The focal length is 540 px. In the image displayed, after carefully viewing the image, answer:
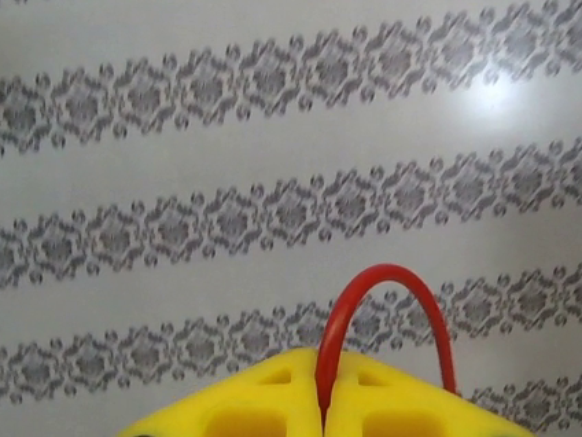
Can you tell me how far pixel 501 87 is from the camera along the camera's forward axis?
1.639 ft

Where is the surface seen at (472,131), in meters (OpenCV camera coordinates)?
(0.177, -0.085, 0.513)

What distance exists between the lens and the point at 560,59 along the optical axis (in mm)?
490

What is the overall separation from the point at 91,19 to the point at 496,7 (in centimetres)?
37.2

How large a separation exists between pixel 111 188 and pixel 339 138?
0.749ft

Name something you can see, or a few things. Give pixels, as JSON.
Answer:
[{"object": "thin red cable", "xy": [327, 357]}]

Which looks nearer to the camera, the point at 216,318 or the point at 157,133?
the point at 157,133

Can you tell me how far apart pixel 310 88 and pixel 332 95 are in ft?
0.07

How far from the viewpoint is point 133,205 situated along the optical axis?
54.3cm

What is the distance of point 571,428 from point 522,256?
225mm

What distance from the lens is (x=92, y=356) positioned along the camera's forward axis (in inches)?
23.46

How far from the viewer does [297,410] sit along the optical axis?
0.07 metres

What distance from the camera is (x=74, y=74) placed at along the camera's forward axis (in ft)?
1.65

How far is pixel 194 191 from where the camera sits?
53.8 cm

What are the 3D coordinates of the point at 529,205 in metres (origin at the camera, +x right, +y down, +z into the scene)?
(0.241, -0.013, 0.535)

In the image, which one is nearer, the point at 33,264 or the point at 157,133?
the point at 157,133

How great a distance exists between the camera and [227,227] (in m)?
0.55

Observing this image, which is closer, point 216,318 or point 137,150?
point 137,150
